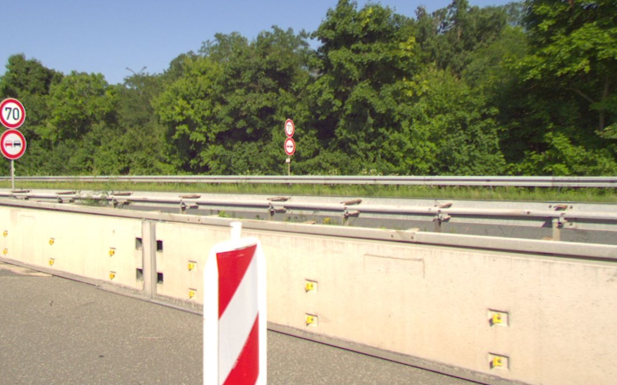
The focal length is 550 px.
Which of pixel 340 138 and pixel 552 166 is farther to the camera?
pixel 340 138

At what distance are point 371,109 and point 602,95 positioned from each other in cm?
839

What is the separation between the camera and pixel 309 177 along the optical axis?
27.5m

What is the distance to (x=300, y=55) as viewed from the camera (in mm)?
25841

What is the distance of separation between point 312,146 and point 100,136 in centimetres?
1699

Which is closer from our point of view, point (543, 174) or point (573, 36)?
point (573, 36)

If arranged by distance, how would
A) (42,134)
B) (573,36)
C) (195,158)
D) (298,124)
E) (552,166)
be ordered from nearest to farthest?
(573,36) → (552,166) → (298,124) → (195,158) → (42,134)

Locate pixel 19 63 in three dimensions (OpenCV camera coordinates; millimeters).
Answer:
(-23583, -10278, 42066)

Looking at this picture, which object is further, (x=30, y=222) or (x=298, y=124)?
(x=298, y=124)

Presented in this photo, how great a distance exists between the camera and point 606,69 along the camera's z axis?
19.2 metres

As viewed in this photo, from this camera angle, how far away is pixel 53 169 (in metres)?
38.0

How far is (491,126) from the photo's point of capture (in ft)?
73.7

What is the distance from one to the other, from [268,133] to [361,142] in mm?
6402

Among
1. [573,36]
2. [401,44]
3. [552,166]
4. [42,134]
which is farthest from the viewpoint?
[42,134]

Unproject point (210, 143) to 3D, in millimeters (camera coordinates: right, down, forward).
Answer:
(-5953, -2908, 33056)

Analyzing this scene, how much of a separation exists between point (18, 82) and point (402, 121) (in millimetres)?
32869

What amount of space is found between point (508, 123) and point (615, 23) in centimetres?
559

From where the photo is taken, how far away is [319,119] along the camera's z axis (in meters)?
27.5

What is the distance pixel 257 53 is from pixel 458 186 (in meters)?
12.4

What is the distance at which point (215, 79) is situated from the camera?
32.2 meters

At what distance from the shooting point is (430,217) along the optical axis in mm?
7941

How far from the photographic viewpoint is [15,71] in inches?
1634

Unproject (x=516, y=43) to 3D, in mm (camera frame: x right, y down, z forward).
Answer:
(12660, -9053, 36269)
